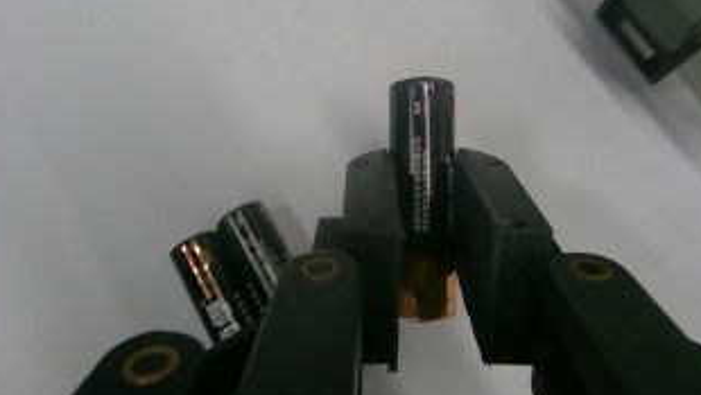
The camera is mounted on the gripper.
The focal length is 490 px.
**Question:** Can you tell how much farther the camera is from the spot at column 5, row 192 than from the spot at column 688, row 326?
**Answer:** 31 mm

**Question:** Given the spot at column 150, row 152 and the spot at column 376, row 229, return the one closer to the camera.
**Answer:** the spot at column 376, row 229

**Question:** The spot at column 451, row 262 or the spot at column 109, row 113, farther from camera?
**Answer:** the spot at column 109, row 113

